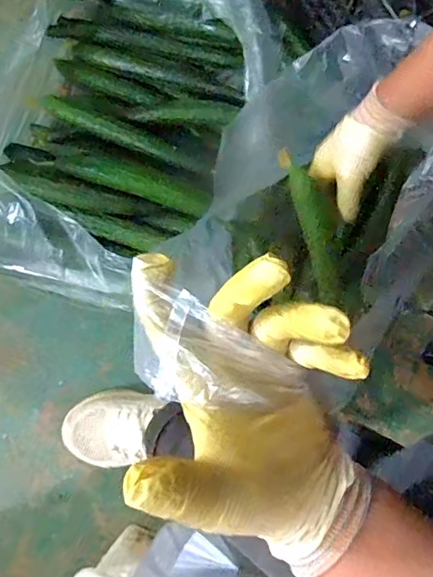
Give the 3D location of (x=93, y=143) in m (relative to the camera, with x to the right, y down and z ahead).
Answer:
(-0.165, -0.199, 0.625)

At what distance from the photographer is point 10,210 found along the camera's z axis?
1.842 ft

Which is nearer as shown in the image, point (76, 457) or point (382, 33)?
point (382, 33)

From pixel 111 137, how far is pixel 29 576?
630 mm

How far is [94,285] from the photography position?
1.967ft

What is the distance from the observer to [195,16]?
0.637 m

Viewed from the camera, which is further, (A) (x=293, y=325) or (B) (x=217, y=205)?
(B) (x=217, y=205)

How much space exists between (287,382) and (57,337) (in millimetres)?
559

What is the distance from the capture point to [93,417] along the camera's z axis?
717 mm

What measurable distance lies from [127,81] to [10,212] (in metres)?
0.276

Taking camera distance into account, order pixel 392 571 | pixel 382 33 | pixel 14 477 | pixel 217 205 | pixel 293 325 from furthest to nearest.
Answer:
pixel 14 477, pixel 217 205, pixel 382 33, pixel 392 571, pixel 293 325

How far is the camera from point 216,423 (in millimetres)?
258

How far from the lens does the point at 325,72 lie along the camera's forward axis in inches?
20.47

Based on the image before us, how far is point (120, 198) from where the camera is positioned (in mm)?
638

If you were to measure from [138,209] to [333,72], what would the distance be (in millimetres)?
314

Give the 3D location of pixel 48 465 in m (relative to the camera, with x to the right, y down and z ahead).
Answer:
(-0.233, 0.238, 0.751)

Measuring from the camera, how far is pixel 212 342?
0.269 metres

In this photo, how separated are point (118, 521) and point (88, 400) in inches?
6.61

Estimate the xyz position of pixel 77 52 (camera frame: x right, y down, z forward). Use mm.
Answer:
(-216, -367, 695)

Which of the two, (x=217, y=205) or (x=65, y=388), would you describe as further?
(x=65, y=388)

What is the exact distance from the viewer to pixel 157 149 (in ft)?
2.065

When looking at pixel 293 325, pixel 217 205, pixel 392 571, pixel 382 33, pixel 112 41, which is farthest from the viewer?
pixel 112 41

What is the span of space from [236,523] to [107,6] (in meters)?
0.728
